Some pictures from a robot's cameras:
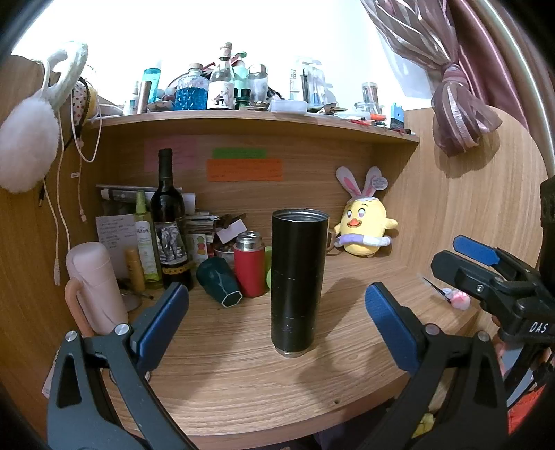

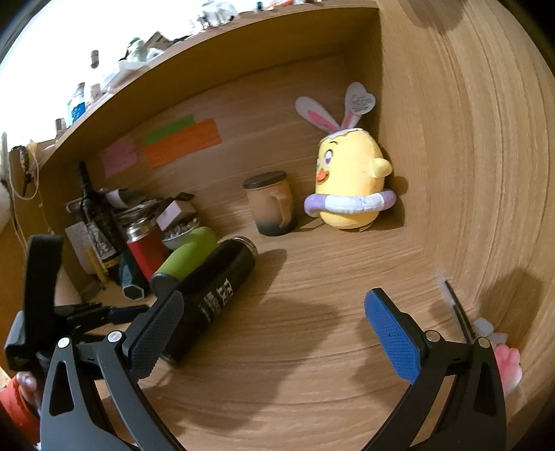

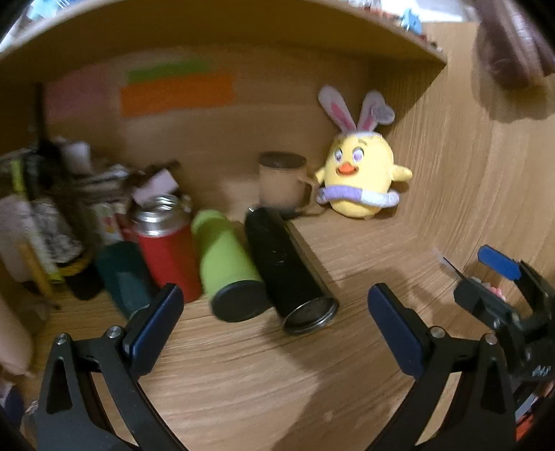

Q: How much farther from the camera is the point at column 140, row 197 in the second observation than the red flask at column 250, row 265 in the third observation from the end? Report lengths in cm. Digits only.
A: 10.3
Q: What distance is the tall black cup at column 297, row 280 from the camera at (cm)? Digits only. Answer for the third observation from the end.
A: 22.4
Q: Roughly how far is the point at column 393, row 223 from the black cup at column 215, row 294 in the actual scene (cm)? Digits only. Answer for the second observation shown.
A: 32.2
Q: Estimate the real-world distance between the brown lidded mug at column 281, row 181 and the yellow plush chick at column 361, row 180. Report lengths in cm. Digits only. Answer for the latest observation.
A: 14.5
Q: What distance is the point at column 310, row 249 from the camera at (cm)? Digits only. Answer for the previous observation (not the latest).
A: 35.5
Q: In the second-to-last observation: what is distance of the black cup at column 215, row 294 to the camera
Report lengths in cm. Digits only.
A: 23.9
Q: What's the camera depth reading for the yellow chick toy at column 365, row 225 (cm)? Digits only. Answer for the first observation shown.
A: 56.0
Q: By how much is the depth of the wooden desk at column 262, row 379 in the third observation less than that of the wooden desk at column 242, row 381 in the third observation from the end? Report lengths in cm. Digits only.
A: 4.6
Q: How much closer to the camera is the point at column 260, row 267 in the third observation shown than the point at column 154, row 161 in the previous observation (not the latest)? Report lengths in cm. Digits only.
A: 21.0
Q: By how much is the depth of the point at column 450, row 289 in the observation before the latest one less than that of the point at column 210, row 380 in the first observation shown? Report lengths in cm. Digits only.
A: 4.0
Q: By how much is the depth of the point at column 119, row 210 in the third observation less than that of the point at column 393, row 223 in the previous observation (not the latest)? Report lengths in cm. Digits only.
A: 8.6
